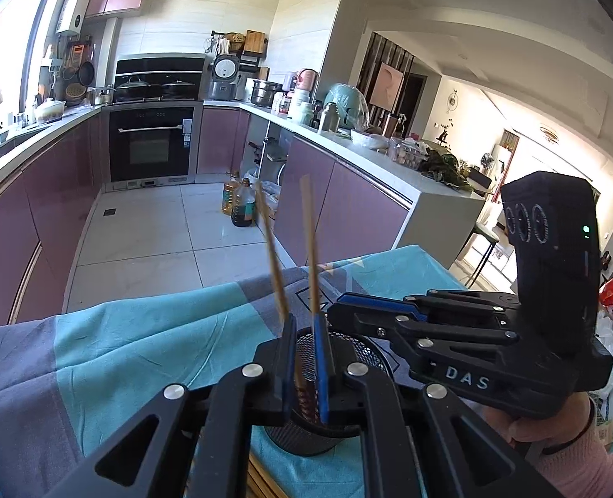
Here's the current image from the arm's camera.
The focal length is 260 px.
How far off is the spot at pixel (307, 64) from whoever took this picture? Report lengths in m.
Around 1.55 metres

Could you estimate how far the spot at pixel (176, 404) is from the camera? Report lengths in m.
Around 0.06 metres

In three-dimensional space, how far apart are the spot at pixel (238, 316) and the spot at pixel (240, 167)? Report lengths in m.
Around 2.01 metres

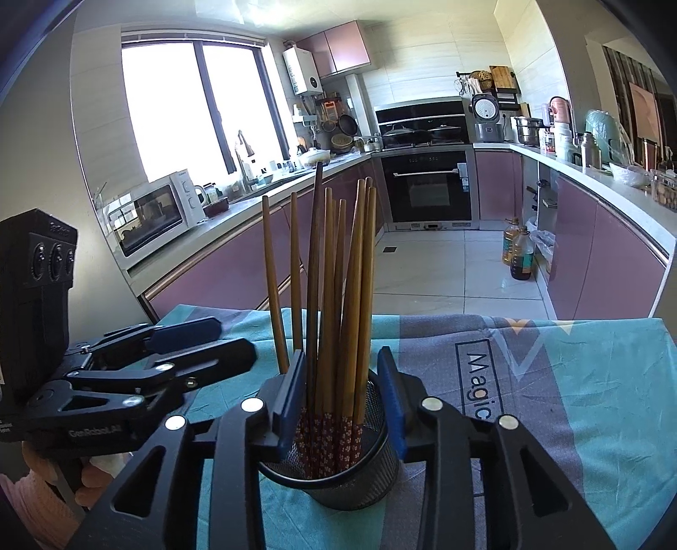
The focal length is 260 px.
How far off is the spot at pixel (473, 284) from whoever took this picture? Report lengths in m.
Around 1.50 metres

Could you estimate how far the spot at pixel (507, 280) is from the camera? Report lengths in m.
Around 1.43 metres

In three-dimensional space, how far apart are the spot at pixel (482, 195) and the spot at pixel (406, 122)? Report lengths in m.
Around 1.00 metres

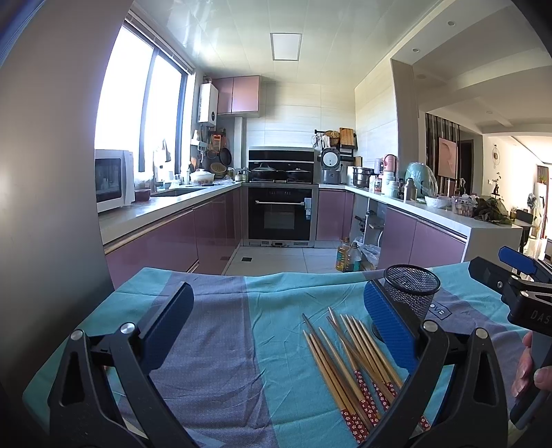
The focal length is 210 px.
How far off is the spot at pixel (137, 377) from whoever took this picture? Report lengths in m.
Around 0.04 metres

Could you estimate how far the spot at pixel (131, 83) is from the camera? Report lengths in m.
Around 1.10 metres

In three-dimensional space, how far apart are the spot at pixel (202, 200) and the spot at pixel (137, 377)? Report lengths in m.
Around 1.28 metres

